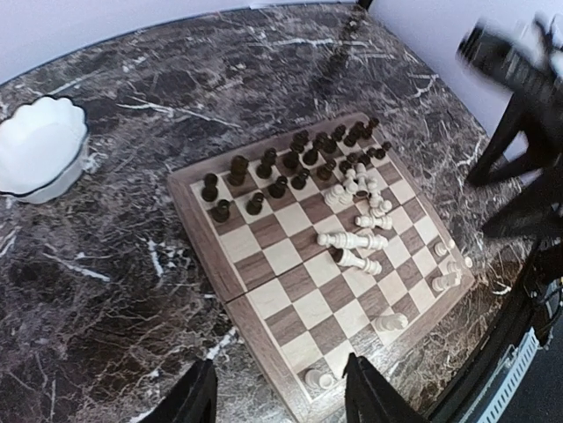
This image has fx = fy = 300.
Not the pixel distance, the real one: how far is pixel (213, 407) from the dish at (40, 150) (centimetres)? Around 36.6 centimeters, point to point.
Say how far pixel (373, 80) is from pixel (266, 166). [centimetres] ~32.8 centimeters
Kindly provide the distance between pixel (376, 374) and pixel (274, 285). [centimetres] Close to 20.4 centimeters.
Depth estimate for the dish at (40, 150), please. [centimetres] Its depth is about 29.0 centimeters.
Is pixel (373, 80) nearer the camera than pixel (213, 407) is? No.
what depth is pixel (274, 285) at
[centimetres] Close to 27.6 centimeters.
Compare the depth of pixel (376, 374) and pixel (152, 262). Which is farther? Pixel (152, 262) is deeper.
